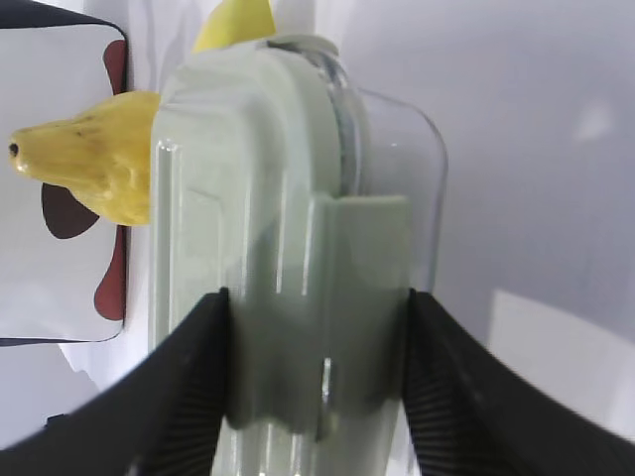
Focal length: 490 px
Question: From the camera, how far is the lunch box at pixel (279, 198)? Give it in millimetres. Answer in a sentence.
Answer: The camera sees the lunch box at pixel (279, 198) at a depth of 96 millimetres.

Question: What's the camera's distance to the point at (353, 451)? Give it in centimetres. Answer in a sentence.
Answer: The point at (353, 451) sits 10.0 centimetres from the camera.

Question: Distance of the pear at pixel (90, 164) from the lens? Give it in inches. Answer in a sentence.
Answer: The depth of the pear at pixel (90, 164) is 8.9 inches.

